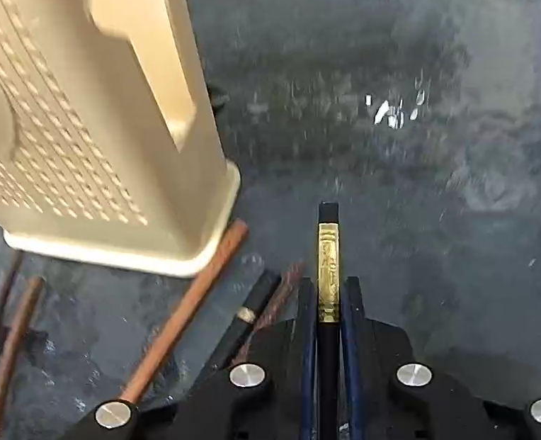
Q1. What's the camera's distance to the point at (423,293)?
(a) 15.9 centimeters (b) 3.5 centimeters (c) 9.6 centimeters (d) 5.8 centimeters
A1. a

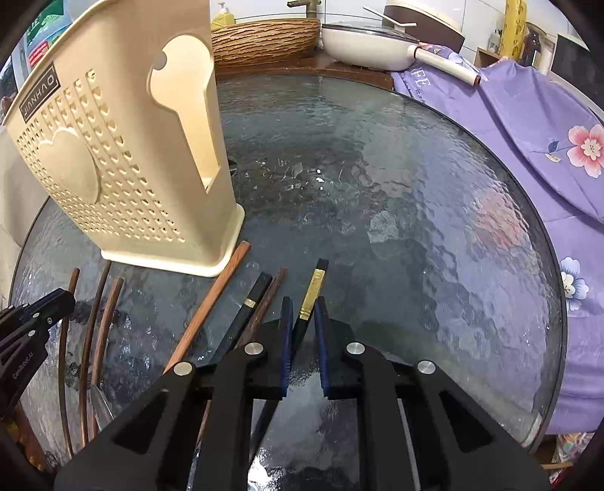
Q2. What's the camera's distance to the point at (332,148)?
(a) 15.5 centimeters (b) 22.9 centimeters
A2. b

